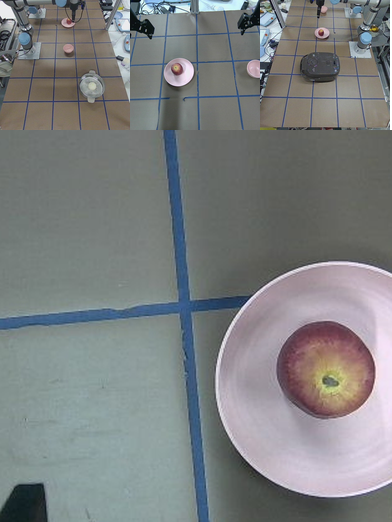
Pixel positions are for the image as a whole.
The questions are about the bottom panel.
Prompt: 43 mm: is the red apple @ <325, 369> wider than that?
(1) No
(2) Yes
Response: (2) Yes

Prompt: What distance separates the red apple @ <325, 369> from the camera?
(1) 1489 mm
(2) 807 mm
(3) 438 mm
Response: (3) 438 mm

